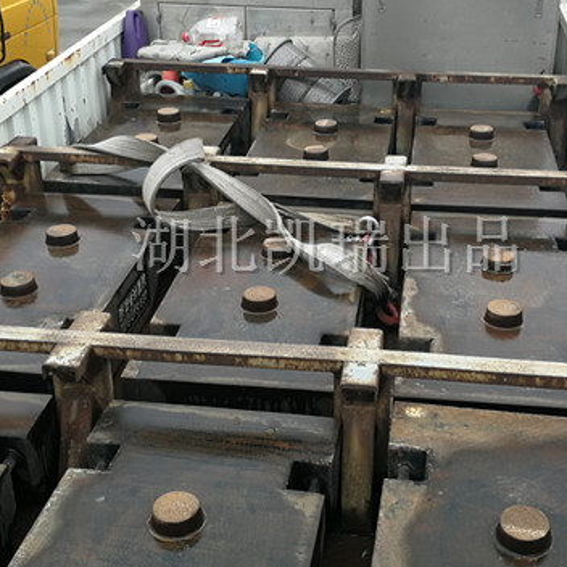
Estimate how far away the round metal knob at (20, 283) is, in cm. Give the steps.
Edge pixels: (0, 285), (37, 285)
True size ~ 11.4 cm
Size in pixels = 37 - 0 = 37 px
Focal length ~ 920 px
Distance = focal length * true size / size in pixels = 920 * 11.4 / 37 = 283.5 cm
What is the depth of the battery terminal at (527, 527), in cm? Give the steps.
Edge pixels: (495, 530), (551, 530)
True size ~ 10.3 cm
Size in pixels = 551 - 495 = 56 px
Distance = focal length * true size / size in pixels = 920 * 10.3 / 56 = 169.2 cm
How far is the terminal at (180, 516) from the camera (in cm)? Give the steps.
Edge pixels: (149, 516), (204, 516)
True size ~ 10.4 cm
Size in pixels = 204 - 149 = 55 px
Distance = focal length * true size / size in pixels = 920 * 10.4 / 55 = 174.0 cm
